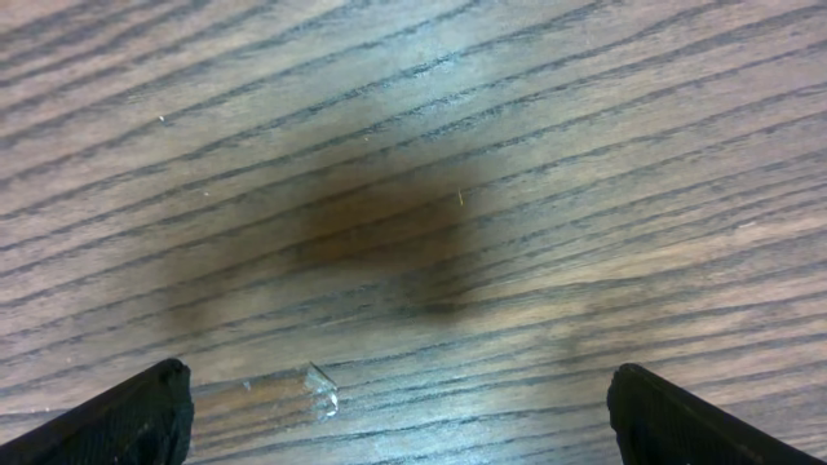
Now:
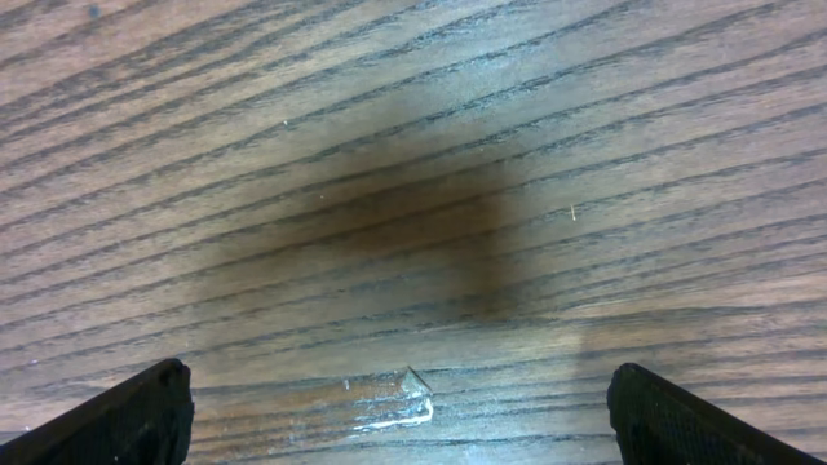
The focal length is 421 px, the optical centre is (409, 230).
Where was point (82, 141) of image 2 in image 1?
out of view
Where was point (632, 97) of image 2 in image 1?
[507, 83]
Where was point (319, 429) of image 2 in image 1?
[222, 436]
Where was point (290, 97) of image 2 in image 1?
[164, 92]
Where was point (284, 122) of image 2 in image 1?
[161, 117]
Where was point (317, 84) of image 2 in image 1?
[192, 78]
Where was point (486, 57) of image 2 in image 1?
[364, 46]
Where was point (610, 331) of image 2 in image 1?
[505, 311]
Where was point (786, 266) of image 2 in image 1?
[657, 238]
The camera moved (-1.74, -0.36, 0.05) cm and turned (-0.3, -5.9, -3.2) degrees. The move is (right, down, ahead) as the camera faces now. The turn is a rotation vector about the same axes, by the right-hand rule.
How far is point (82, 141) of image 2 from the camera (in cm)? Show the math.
Same point in image 1: out of view, so can't triangulate
Depth by eye ≈ 11.7 cm
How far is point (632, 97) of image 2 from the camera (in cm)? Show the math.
Same point in image 1: (507, 83)
Lens distortion: small
Without the rotation = (507, 83) rotated by (0.3, 5.9, 3.2) degrees = (563, 83)
Parallax in x = 563 - 632 = -69 px
Pixels from centre = 563 - 409 = 154 px
Depth = (focal length × move right - pixels from centre × move ahead) / parallax = (421 × (-1.74) - 154 × 0.05) / (-69) = (-732.54 - 7.7) / (-69) = -740.24 / (-69) = 10.7 cm
